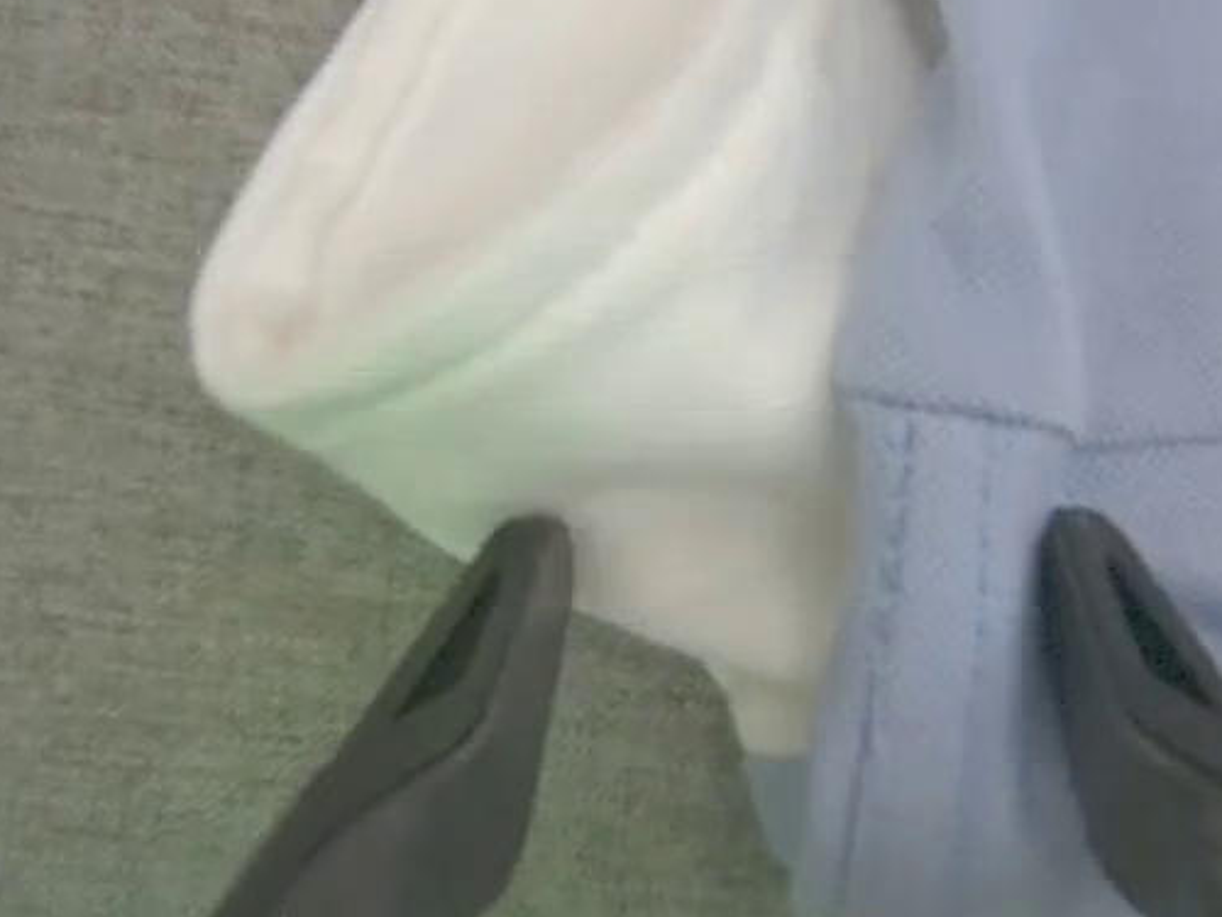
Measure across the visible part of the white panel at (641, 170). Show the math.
True size ≈ 5.2 cm
Opposite edges: (283, 119), (866, 203)
Size in pixels = √((866 - 283)² + (203 - 119)²) = 589 px
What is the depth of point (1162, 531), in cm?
11.0
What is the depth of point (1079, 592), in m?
0.09
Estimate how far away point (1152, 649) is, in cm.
8.9
